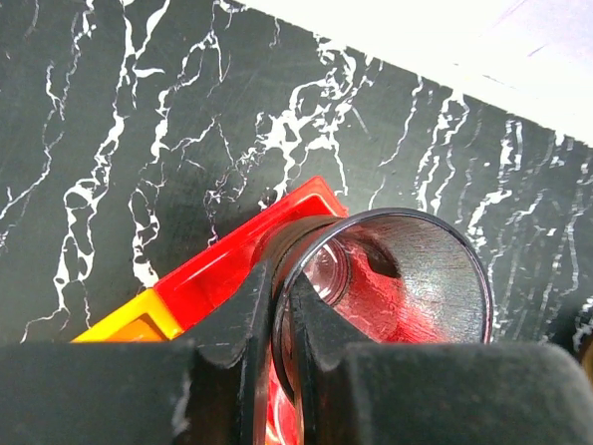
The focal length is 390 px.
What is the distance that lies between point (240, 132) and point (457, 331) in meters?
0.225

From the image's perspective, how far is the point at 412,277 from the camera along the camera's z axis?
6.76 inches

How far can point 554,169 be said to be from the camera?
1.165ft

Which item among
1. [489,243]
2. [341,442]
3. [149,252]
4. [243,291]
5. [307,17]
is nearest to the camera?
[341,442]

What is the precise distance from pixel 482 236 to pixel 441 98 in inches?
4.95

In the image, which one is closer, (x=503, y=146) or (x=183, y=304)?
(x=183, y=304)

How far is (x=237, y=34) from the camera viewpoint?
314mm

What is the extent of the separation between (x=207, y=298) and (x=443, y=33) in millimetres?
288

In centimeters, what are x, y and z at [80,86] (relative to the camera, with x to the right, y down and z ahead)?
(-16.7, -10.5, 29.4)

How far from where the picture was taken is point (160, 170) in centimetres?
30.2

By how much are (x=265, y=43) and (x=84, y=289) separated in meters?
0.242

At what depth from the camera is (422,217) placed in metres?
0.139

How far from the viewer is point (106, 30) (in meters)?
0.298

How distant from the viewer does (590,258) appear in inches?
14.14

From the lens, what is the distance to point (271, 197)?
1.035 ft

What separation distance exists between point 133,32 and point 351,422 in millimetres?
343

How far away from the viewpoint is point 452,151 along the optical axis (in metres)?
0.340

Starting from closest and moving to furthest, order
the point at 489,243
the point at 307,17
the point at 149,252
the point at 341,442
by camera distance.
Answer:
the point at 341,442 → the point at 149,252 → the point at 307,17 → the point at 489,243

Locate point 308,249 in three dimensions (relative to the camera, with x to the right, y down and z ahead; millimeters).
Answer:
(4, 8, 121)

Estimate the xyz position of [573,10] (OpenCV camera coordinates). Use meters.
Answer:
(0.190, -0.145, 0.270)

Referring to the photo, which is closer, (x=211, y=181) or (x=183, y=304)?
(x=183, y=304)

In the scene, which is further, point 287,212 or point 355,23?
point 355,23

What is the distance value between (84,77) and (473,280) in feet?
0.999
